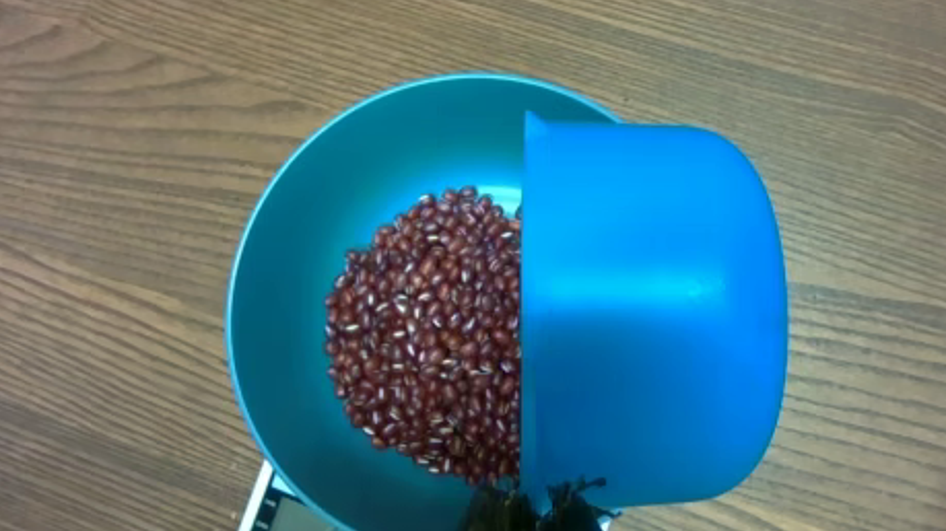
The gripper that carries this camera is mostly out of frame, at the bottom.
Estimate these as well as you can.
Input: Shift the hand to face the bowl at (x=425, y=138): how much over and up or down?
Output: Slide 2.0in left and 0.4in up.
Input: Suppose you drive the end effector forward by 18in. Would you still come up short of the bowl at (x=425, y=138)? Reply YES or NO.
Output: NO
